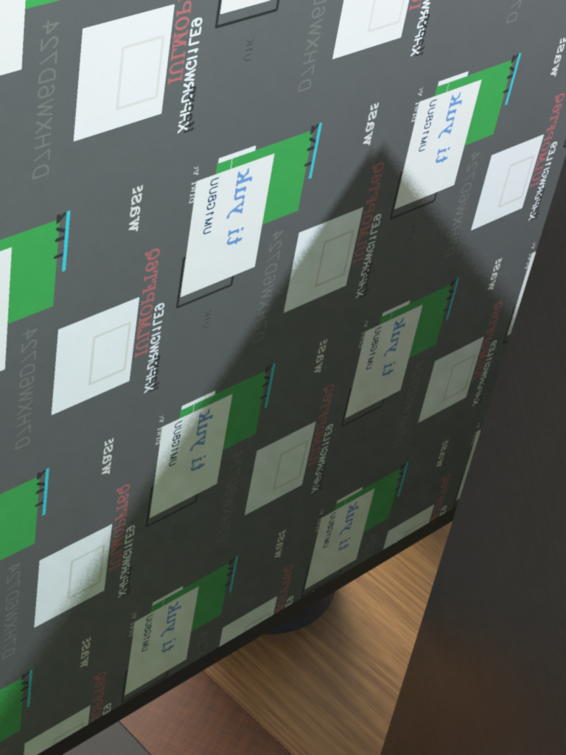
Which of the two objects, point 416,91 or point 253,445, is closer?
point 416,91

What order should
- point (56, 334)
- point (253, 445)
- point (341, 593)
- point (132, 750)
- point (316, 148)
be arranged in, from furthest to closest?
point (341, 593) > point (132, 750) > point (253, 445) > point (316, 148) > point (56, 334)

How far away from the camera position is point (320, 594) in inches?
27.39

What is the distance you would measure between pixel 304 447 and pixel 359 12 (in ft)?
0.620

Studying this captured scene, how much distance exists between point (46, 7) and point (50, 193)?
0.057m

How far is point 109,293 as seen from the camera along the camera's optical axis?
18.66 inches

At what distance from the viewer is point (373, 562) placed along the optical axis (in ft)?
2.348

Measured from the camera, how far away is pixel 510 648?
0.482 m

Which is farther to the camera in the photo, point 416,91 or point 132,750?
point 132,750

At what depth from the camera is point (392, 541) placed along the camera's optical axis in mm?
716

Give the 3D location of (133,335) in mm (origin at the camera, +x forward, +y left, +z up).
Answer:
(494, 46, 13)

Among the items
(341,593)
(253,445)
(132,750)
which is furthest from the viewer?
(341,593)

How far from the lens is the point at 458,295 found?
62.7cm

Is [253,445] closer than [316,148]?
No

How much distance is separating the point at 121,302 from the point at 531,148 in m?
0.197

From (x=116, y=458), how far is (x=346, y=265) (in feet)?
0.348

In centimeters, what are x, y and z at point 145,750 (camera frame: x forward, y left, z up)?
(76.1, 6.6, -17.8)

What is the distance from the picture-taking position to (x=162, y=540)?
0.576 meters

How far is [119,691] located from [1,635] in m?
0.093

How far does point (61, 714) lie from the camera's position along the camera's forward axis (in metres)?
0.596

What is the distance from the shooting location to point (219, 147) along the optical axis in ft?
1.545

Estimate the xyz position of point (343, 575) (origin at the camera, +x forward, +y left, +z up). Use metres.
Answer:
(0.701, -0.027, -0.087)

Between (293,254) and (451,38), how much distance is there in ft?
0.287
